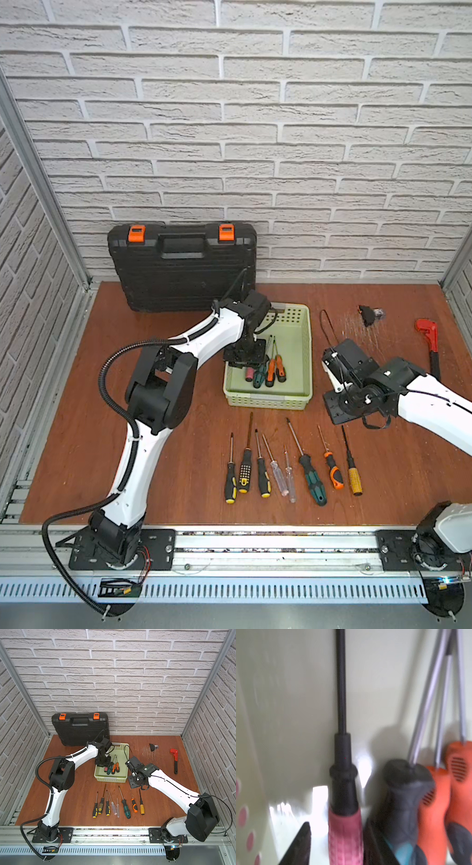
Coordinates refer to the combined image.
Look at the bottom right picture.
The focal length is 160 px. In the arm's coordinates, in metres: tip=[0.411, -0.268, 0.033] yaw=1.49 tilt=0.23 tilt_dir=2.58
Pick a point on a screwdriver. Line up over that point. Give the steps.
Screwdriver: pixel (345, 837)
Where the gripper would land: (340, 824)
Error right in the image ~ 0.002 m
Error up in the image ~ 0.000 m
Image right, in the arm's axes = (cos(yaw), sin(yaw)) = (cos(1.49), sin(1.49)) = (0.081, 0.997)
Image up, in the arm's axes = (-sin(yaw), cos(yaw)) = (-0.997, 0.081)
Move = error right * image right + error up * image up = 0.002 * (0.081, 0.997) + 0.000 * (-0.997, 0.081) = (0.000, 0.002) m
Target = tip + move = (0.411, -0.268) + (0.000, 0.002) = (0.411, -0.266) m
Distance to move = sqrt(0.000**2 + 0.002**2) = 0.002 m
Lined up before the move (within 0.02 m)? 0.002 < 0.02, so yes
